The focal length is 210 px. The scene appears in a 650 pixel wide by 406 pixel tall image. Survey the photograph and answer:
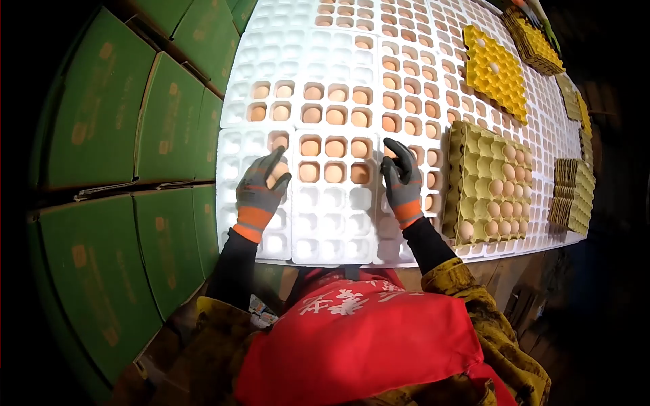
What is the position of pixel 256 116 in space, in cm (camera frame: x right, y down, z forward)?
(-21.2, -21.6, 42.4)

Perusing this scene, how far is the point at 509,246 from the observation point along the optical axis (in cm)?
56.7

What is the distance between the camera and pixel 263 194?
0.330 metres

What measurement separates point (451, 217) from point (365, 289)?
0.959ft

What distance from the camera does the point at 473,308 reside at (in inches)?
9.74

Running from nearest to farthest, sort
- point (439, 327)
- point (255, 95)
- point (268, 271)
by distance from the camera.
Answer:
point (439, 327) < point (255, 95) < point (268, 271)

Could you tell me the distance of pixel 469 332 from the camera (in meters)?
0.168

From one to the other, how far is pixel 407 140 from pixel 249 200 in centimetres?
35.9

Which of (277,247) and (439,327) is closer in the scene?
(439,327)

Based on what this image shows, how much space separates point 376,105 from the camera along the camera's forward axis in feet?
1.431

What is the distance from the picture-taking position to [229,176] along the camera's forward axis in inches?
16.78

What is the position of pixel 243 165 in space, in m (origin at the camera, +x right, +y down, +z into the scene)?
(-0.227, -0.094, 0.414)

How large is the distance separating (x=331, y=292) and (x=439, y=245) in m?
0.211

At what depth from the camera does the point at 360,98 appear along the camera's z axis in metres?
0.451

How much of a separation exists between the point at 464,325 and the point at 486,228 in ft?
1.148

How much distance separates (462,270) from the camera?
0.314 m

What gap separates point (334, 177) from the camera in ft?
1.562

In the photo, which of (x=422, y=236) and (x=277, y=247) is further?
(x=277, y=247)

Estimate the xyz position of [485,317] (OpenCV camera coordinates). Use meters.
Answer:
(0.210, 0.166, 0.230)

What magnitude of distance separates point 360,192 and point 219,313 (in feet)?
1.361

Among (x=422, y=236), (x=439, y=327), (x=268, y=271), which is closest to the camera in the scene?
(x=439, y=327)

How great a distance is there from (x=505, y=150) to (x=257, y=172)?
578 mm
